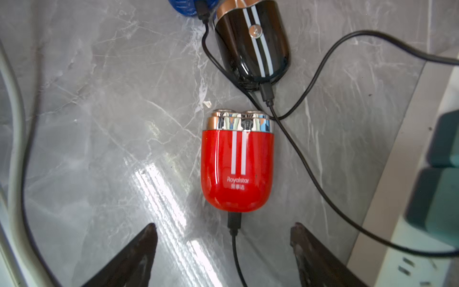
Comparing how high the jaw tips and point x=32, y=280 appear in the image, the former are higher.
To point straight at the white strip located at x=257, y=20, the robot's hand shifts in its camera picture up.
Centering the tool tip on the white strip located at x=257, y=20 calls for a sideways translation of 2.4 cm to the right.
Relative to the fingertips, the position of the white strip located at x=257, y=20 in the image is higher.
